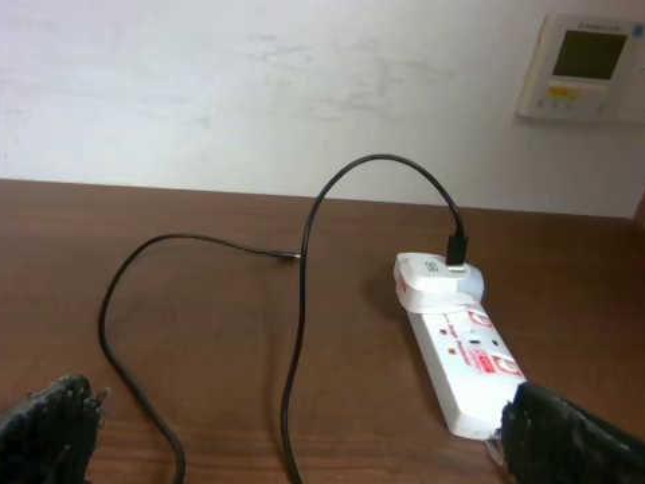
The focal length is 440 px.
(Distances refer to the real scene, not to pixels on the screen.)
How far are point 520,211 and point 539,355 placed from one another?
1.099ft

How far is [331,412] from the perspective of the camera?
0.305 m

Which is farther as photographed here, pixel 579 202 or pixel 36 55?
pixel 579 202

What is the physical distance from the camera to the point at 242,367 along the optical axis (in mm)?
331

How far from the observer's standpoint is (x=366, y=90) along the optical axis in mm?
560

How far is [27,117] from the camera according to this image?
1.768 feet

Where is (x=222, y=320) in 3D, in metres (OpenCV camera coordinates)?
(-0.087, 0.068, 0.375)

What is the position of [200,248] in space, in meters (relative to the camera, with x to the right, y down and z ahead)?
(-0.134, 0.007, 0.476)

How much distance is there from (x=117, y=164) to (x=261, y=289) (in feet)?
1.015

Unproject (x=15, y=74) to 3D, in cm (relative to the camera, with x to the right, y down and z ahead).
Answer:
(-37.6, -20.5, 51.4)

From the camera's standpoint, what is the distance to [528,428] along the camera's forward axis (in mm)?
89

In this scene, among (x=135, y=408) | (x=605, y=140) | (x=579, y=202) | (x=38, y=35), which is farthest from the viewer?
(x=579, y=202)

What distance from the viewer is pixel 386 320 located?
1.313ft

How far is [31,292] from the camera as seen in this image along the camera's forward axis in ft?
1.243

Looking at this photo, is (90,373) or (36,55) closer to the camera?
(90,373)

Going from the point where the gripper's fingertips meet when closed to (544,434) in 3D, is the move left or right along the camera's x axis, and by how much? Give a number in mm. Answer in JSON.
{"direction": "right", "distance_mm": 46}

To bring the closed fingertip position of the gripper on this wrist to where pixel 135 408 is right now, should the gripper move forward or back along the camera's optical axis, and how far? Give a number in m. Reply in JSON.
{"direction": "forward", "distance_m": 0.193}

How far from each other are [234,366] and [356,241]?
0.797 feet

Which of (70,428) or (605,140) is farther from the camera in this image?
(605,140)

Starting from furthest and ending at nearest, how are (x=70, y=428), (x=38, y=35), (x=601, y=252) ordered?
(x=601, y=252) → (x=38, y=35) → (x=70, y=428)

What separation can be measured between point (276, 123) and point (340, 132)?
0.087 m

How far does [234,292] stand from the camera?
1.350 ft

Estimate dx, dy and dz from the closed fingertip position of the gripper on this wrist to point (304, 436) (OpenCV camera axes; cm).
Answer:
(-0.8, 9.3, 19.1)

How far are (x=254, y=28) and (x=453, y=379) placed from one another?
442mm

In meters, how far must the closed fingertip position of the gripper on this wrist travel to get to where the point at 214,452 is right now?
0.207

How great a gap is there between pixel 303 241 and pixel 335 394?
0.209 meters

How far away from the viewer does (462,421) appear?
0.962ft
